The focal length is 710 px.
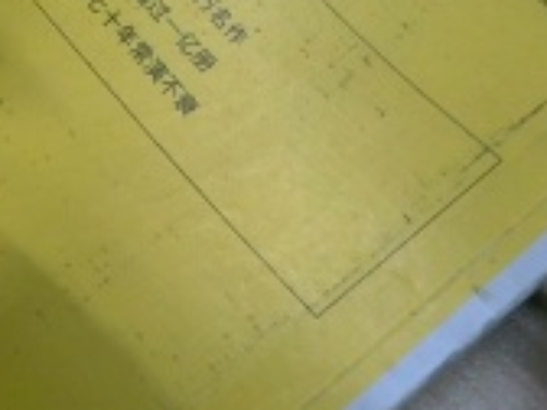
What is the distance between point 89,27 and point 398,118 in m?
0.044

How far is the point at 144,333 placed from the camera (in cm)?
8.5

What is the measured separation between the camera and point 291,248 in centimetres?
8.8

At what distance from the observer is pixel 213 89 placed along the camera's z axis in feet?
0.312

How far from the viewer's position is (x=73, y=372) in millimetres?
84

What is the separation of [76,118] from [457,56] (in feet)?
0.166

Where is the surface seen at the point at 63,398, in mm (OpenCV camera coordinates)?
(-26, 24, 83)

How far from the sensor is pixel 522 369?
107 millimetres

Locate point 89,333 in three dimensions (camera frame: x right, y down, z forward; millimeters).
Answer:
(-23, 16, 86)

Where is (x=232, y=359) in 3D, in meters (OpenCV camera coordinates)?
(-0.005, 0.018, 0.084)

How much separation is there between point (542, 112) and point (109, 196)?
5.5cm

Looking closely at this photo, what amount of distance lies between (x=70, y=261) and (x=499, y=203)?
0.175 ft

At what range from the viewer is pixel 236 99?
9.5 centimetres

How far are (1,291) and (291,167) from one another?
0.041m

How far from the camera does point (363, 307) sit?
85 mm

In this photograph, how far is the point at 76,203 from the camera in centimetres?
9.1

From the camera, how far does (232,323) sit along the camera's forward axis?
3.35 inches

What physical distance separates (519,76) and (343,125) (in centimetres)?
2.3
